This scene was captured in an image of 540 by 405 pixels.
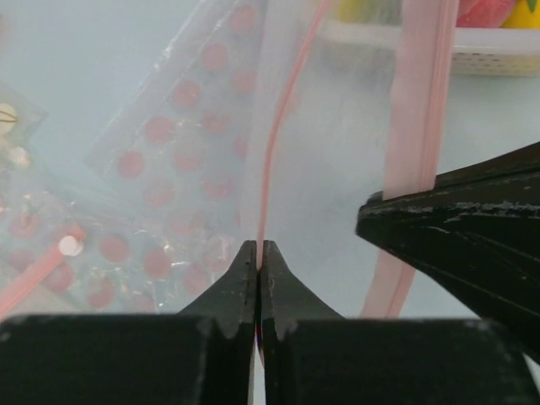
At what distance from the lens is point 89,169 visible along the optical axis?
13.36 inches

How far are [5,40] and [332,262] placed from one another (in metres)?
0.379

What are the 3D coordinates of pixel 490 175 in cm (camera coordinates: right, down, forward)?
(6.2, -0.8, 10.9)

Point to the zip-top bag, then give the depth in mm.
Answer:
(338,154), 331 mm

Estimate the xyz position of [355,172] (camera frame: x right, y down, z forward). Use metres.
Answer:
(0.072, -0.026, 0.327)

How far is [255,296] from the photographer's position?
0.096 meters

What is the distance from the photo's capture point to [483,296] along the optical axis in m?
0.119

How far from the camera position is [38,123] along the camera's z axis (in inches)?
13.80

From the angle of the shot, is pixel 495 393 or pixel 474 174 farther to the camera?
pixel 474 174

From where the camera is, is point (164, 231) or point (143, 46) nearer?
point (164, 231)

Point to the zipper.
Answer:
(421, 115)

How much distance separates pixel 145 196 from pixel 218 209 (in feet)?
0.215

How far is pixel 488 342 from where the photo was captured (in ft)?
0.115

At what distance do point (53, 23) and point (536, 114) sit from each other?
456mm

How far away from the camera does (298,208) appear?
12.77 inches

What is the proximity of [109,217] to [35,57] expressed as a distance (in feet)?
0.591

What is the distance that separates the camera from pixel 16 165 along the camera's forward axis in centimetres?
34.3

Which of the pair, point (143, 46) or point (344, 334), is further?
point (143, 46)

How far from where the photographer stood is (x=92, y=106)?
352 mm
